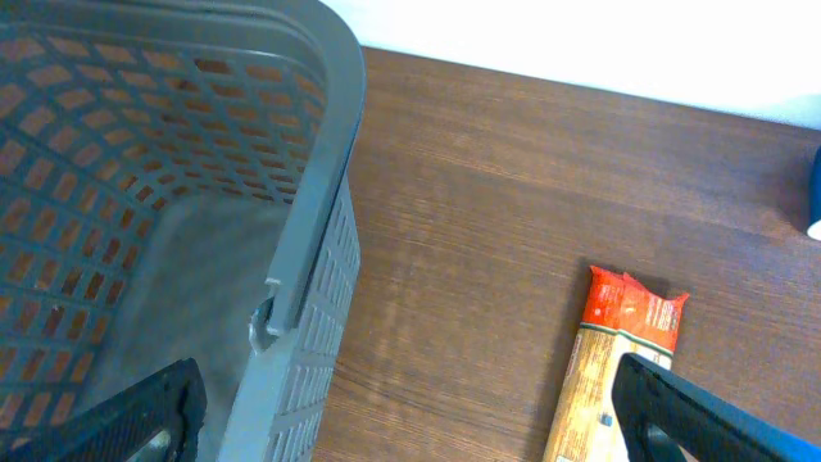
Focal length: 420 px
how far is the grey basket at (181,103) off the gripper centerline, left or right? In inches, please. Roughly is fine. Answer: Measured sideways from the fingers, the position of the grey basket at (181,103) is 7 inches to the left.
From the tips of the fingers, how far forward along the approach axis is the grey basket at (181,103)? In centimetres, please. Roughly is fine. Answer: The gripper's remaining advance to be level with the grey basket at (181,103) is 26 centimetres.
